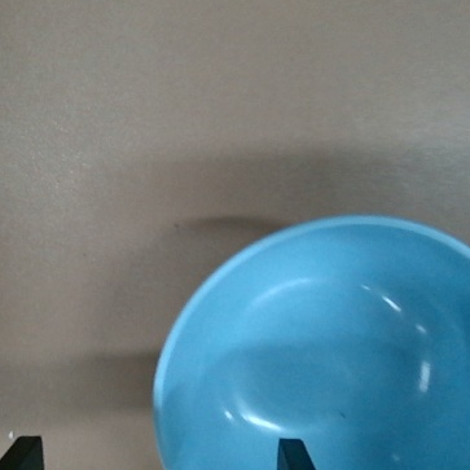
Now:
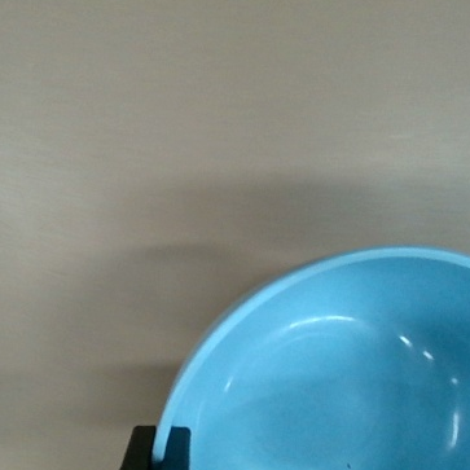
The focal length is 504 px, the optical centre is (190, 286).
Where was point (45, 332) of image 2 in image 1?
[168, 287]
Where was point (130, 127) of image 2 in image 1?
[260, 73]
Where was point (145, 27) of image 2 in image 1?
out of view
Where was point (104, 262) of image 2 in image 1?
[229, 215]
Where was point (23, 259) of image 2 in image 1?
[148, 212]
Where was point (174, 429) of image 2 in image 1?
on the gripper
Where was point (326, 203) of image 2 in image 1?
[460, 153]
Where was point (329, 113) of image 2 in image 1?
[469, 55]
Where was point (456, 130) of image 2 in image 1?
out of view
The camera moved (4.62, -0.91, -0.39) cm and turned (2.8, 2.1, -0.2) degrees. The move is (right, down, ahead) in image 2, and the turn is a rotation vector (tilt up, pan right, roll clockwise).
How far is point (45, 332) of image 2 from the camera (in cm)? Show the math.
Same point in image 1: (168, 287)
Lens distortion: small
With the camera's turn undone = (168, 287) rotated by (-2.8, -2.1, 0.2) degrees = (149, 312)
Disparity in x = 149 - 45 = 104 px
Pixels from centre = 149 - 190 = -41 px
Depth = (focal length * move right - pixels from centre * move ahead) / disparity = (504 * 4.62 - (-41) * (-0.39)) / 104 = (2328.48 - 15.99) / 104 = 2312.49 / 104 = 22.2 cm
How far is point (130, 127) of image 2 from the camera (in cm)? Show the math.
Same point in image 1: (260, 73)
Lens distortion: small
With the camera's turn undone = (260, 73) rotated by (-2.8, -2.1, 0.2) degrees = (241, 103)
Disparity in x = 241 - 130 = 111 px
Pixels from centre = 241 - 190 = 51 px
Depth = (focal length * move right - pixels from centre * move ahead) / disparity = (504 * 4.62 - 51 * (-0.39)) / 111 = (2328.48 - (-19.89)) / 111 = 2348.37 / 111 = 21.2 cm
